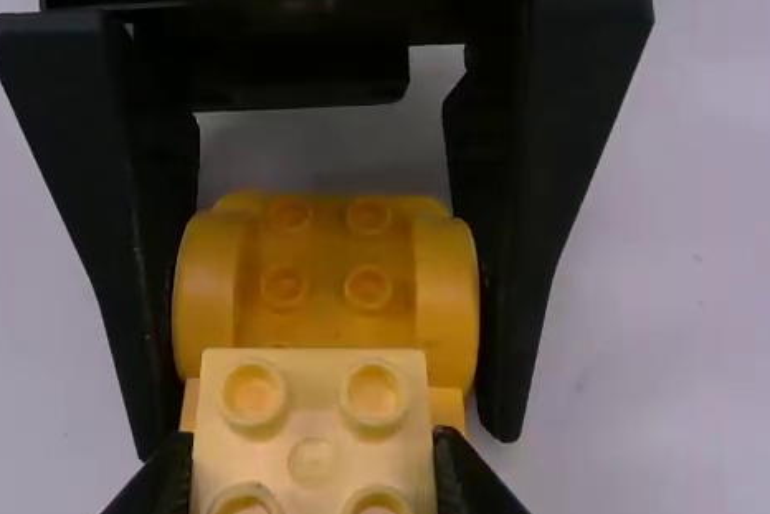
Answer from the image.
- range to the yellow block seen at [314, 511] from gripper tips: 1.4 centimetres
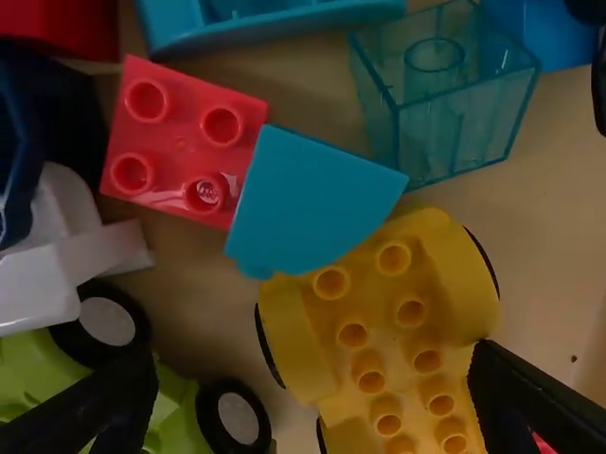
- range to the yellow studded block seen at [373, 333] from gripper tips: 1.9 centimetres
